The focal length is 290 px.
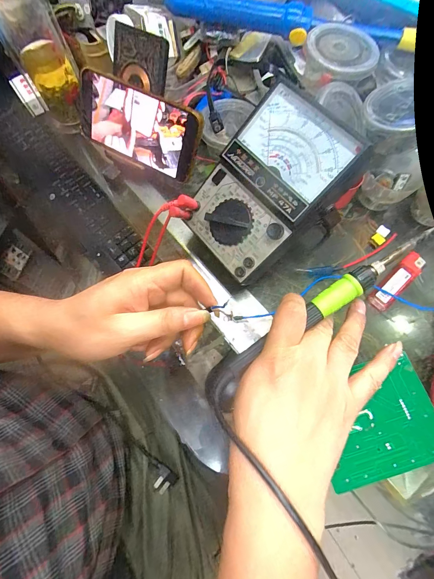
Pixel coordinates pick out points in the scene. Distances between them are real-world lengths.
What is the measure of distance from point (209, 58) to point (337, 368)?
425 millimetres

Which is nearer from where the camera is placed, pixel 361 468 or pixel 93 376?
pixel 361 468

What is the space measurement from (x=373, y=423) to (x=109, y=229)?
1.466 feet

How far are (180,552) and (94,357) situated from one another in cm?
34.8

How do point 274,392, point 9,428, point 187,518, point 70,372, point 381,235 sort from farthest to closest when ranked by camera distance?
1. point 70,372
2. point 187,518
3. point 381,235
4. point 9,428
5. point 274,392

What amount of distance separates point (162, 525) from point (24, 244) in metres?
0.823

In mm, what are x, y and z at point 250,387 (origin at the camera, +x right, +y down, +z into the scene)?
(26, 75, 224)

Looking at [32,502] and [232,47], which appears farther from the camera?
[232,47]

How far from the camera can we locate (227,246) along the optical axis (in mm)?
302

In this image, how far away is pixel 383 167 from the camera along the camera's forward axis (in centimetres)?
36.9

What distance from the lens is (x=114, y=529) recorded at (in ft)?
1.147

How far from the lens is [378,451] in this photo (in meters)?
0.255

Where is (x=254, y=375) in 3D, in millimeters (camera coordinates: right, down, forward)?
(29, 67, 226)

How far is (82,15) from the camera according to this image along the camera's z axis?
0.404 meters

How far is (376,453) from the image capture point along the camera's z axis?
254mm

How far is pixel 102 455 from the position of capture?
356 mm

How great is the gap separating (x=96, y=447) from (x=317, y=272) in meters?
0.334

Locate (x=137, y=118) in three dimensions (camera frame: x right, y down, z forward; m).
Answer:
(-0.092, -0.198, 0.340)

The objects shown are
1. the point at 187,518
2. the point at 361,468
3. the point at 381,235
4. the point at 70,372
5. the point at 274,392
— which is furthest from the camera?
the point at 70,372

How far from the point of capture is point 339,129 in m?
0.251

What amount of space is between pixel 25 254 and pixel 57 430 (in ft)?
2.441

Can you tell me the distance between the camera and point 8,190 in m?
0.771
